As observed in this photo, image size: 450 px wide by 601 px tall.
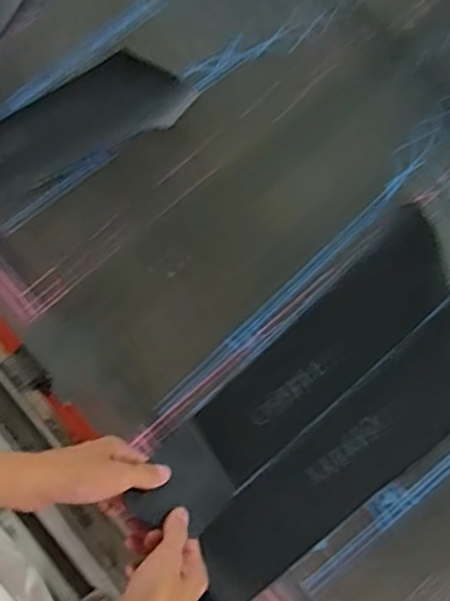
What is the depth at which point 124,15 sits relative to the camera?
75.1cm

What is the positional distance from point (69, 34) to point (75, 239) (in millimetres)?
252

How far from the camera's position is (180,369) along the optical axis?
0.661 metres

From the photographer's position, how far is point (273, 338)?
0.666 meters

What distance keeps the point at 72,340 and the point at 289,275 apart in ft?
0.793

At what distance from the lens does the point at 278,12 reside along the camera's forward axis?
2.470 ft

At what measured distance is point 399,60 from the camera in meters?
0.748

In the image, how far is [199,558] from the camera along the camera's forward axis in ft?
1.765

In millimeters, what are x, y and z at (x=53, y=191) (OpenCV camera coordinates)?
(-193, -122, 703)

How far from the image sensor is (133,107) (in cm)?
72.2

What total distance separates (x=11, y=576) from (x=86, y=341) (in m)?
0.236

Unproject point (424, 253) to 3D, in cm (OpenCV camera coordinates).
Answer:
(21.7, -5.0, 68.8)

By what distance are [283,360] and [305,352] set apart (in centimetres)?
2.4

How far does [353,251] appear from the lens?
685mm

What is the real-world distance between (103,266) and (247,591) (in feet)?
1.191

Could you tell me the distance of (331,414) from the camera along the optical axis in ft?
2.124

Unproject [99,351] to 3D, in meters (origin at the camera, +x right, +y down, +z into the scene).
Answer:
(-0.133, 0.054, 0.658)

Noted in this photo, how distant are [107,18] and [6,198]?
0.251 m

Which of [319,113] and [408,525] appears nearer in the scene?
[408,525]
